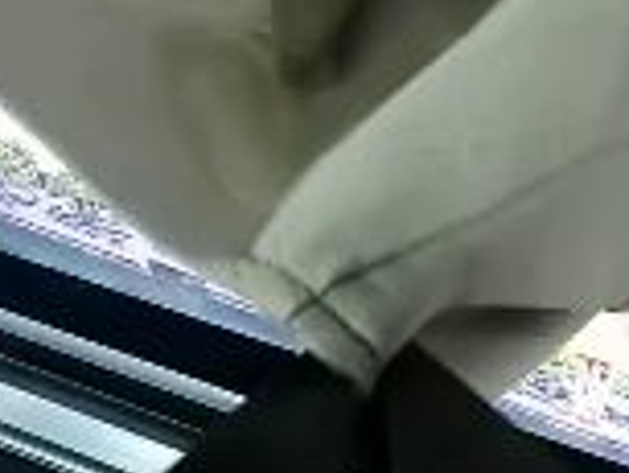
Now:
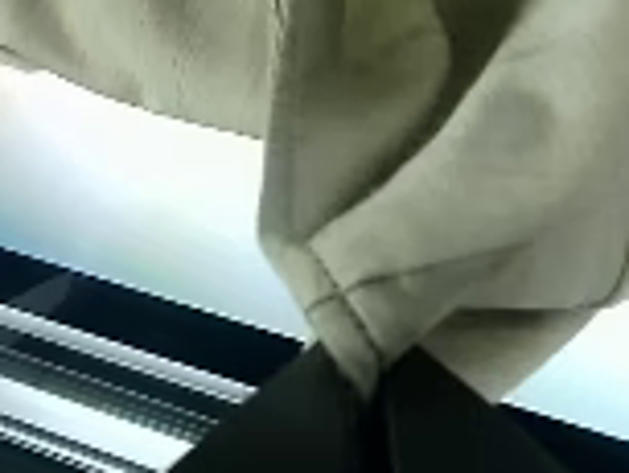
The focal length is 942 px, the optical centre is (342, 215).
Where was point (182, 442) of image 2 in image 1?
[156, 440]
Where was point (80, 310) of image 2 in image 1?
[59, 309]
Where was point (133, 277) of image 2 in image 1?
[113, 278]
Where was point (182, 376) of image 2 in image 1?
[158, 375]
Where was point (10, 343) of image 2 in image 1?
out of view
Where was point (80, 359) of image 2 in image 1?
[57, 359]
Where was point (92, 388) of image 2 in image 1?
[68, 388]
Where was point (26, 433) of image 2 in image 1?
[2, 433]
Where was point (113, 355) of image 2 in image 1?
[89, 355]
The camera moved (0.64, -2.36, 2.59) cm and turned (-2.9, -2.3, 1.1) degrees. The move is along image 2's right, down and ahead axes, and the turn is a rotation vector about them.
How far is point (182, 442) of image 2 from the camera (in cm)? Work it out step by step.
Same point in image 1: (156, 440)
Lens distortion: small
Without the rotation = (156, 440) rotated by (2.9, 2.3, -1.1) degrees = (201, 392)
Disparity in y = 392 - 442 = -50 px
Pixels from centre = 392 - 215 = 177 px
Depth = (focal length × move down - pixels from centre × move ahead) / disparity = (942 × (-2.36) - 177 × 2.59) / (-50) = (-2223.12 - 458.43) / (-50) = -2681.55 / (-50) = 53.6 cm
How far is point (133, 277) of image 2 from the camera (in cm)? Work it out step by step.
Same point in image 1: (113, 278)
Lens distortion: small
Without the rotation = (113, 278) rotated by (2.9, 2.3, -1.1) degrees = (154, 234)
Disparity in y = 234 - 277 = -43 px
Pixels from centre = 234 - 215 = 19 px
Depth = (focal length × move down - pixels from centre × move ahead) / disparity = (942 × (-2.36) - 19 × 2.59) / (-43) = (-2223.12 - 49.21) / (-43) = -2272.33 / (-43) = 52.8 cm
